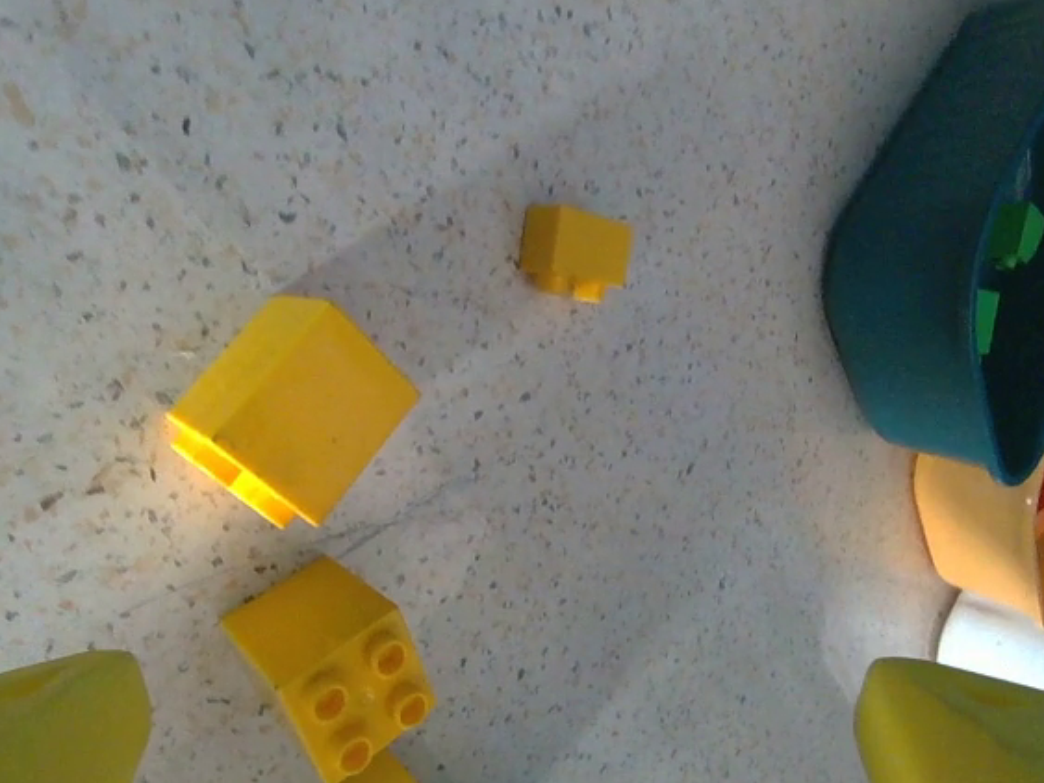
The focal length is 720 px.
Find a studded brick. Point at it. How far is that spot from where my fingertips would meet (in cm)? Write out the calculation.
Where the fingertips would meet: at (499, 691), depth ≈ 9.3 cm
Studded brick: at (338, 665), depth ≈ 15.7 cm
Ahead = object depth - fingertip depth = 15.7 - 9.3 = 6.4 cm
Right of the fingertips ≈ -3.4 cm
Down from the fingertips ≈ 1.8 cm
Distance = sqrt(ahead^2 + right^2 + down^2) = sqrt(6.4^2 + (-3.4)^2 + 1.8^2) = 7.5 cm
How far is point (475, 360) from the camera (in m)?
0.214
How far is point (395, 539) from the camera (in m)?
0.207
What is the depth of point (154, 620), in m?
0.169
